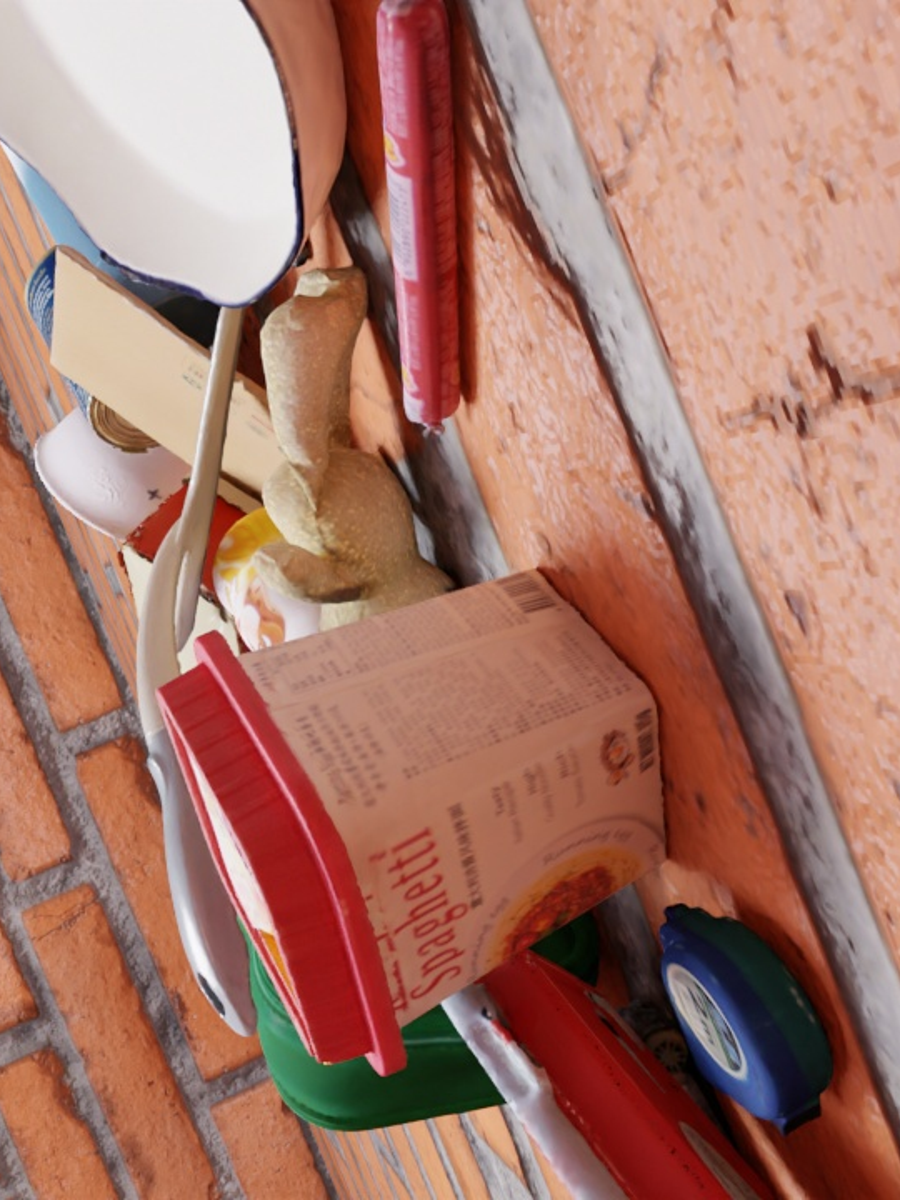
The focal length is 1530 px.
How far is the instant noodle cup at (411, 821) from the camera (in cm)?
46.0
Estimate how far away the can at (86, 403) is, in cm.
86.6
